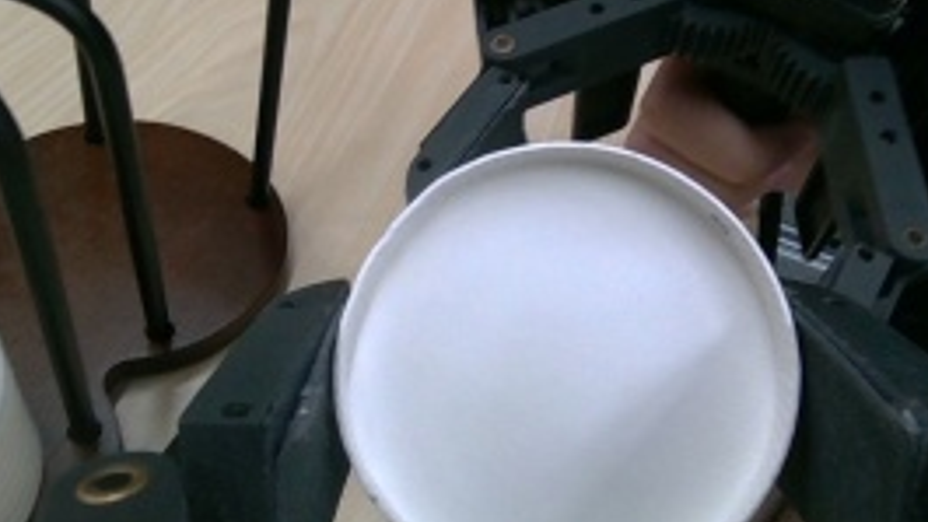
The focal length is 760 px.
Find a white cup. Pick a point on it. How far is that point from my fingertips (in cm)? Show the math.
Where the fingertips would meet: pixel (548, 338), depth ≈ 11.4 cm
White cup: pixel (569, 362), depth ≈ 8.5 cm
Ahead = object depth − fingertip depth = 8.5 − 11.4 = -2.9 cm
Right of the fingertips ≈ 0.0 cm
Down from the fingertips ≈ 0.1 cm
Distance = √(ahead² + right² + down²) = √((-2.9)² + 0.0² + 0.1²) = 2.9 cm
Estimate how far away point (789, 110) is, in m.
0.195
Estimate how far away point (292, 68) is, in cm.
34.6
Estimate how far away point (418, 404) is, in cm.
8.5
